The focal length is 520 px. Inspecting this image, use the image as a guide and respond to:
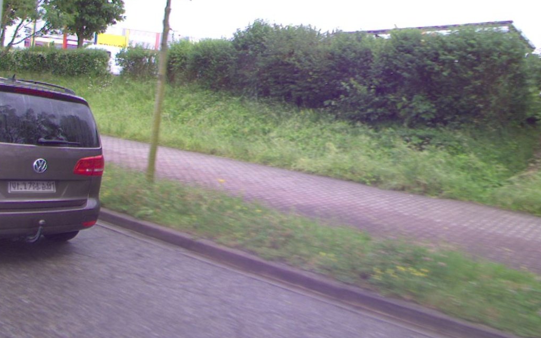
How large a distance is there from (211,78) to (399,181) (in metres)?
11.2

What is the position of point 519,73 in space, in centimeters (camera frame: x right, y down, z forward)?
(639, -236, 1267)

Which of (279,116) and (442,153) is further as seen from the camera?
(279,116)

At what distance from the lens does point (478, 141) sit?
13767 millimetres

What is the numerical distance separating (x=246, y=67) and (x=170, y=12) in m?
11.7

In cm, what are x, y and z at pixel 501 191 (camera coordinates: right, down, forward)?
(473, 45, 1034)

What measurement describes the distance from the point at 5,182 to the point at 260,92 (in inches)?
605

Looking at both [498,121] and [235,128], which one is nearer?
[498,121]

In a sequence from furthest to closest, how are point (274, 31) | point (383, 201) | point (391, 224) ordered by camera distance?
1. point (274, 31)
2. point (383, 201)
3. point (391, 224)

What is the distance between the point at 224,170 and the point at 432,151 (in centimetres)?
550

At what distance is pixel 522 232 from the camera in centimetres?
813

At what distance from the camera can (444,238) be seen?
23.9 feet

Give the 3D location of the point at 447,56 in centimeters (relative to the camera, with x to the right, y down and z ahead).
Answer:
(494, -302, 1394)

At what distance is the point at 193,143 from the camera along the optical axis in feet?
51.5

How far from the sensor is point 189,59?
67.9 ft

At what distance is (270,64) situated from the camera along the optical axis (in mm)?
17973

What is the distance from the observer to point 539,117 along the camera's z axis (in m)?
12.3

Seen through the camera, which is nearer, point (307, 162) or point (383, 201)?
point (383, 201)

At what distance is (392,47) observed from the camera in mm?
15033

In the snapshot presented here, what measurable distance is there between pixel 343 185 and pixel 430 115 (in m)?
4.36

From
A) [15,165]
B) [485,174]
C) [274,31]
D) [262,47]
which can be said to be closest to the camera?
[15,165]

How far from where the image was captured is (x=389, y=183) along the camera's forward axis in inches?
459

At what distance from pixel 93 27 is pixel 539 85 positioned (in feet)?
79.0
